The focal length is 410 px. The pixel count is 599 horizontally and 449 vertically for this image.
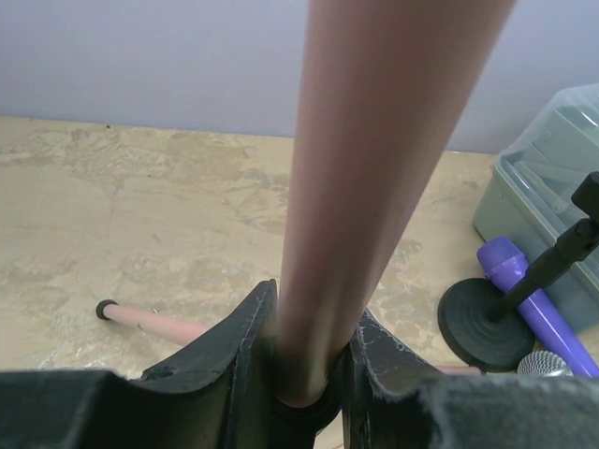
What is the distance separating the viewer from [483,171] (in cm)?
59.6

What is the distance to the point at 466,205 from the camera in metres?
0.552

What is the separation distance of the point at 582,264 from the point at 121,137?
22.63 inches

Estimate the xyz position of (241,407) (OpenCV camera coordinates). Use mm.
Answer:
(-11, 35, 78)

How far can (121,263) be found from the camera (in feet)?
1.489

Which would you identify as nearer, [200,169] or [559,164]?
[559,164]

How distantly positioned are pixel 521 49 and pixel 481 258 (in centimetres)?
27.8

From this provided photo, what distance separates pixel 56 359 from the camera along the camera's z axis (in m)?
0.388

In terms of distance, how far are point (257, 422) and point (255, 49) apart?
487mm

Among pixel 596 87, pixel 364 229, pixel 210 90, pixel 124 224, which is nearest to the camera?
pixel 364 229

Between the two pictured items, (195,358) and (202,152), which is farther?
(202,152)

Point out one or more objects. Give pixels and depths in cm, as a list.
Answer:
- pink music rack (369, 168): 5.4 cm

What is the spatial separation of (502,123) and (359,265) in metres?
0.609

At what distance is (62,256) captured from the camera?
452 millimetres

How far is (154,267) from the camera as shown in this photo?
454mm

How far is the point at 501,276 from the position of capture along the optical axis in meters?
0.425

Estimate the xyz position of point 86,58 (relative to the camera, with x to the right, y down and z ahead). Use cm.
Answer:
(-25.9, -20.3, 51.2)

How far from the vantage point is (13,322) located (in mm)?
406
